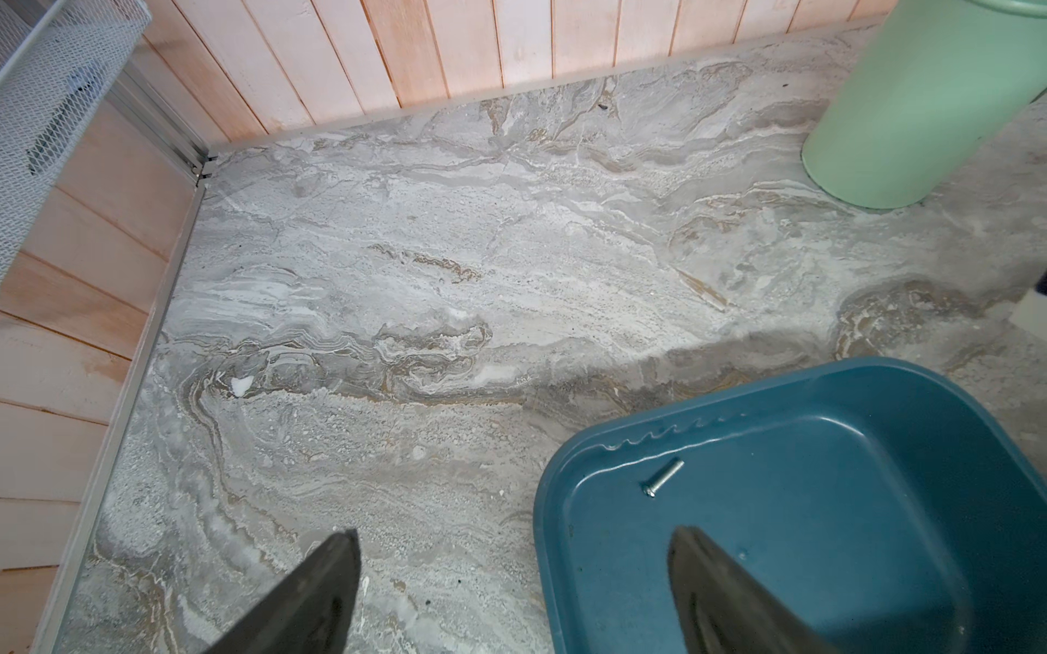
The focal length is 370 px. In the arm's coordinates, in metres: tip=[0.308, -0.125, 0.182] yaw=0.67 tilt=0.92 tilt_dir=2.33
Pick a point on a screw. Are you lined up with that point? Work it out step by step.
Screw: pixel (656, 482)
Spot straight below the gripper: (538, 533)
Gap right in the image ≈ 0.077 m
Gap up in the image ≈ 0.027 m
Image right, in the arm's axes = (cos(yaw), sin(yaw)) = (cos(0.67), sin(0.67)) = (0.784, 0.621)
Image up, in the arm's axes = (-sin(yaw), cos(yaw)) = (-0.621, 0.784)
Move = gap right × image right + gap up × image up = 0.077 × (0.784, 0.621) + 0.027 × (-0.621, 0.784) = (0.044, 0.069) m
Target = tip + move = (0.308, -0.125) + (0.044, 0.069) = (0.352, -0.056) m
Length of the move = √(0.044² + 0.069²) = 0.082 m
Lined up (within 0.02 m)? 0.082 ≥ 0.02, so no
